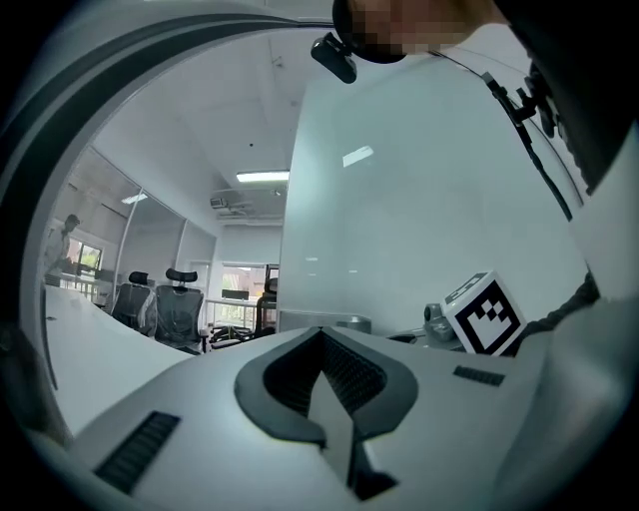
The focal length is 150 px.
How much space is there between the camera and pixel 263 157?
2779 mm

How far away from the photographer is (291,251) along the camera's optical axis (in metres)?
0.355

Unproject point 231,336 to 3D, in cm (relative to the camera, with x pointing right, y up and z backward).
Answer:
(-144.6, -132.5, -204.6)

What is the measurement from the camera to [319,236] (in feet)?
1.166

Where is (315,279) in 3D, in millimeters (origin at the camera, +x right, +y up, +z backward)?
(-14, -57, -337)

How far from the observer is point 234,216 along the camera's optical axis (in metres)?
3.852

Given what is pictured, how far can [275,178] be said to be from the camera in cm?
234.1

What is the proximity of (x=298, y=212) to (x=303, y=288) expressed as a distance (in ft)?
0.634

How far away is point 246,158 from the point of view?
277.3 cm

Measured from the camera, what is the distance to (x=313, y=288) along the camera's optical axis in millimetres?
334

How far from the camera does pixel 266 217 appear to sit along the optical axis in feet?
12.866

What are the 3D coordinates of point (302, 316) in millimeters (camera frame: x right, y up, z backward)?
(-38, -126, -291)

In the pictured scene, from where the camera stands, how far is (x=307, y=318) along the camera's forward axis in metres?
0.286
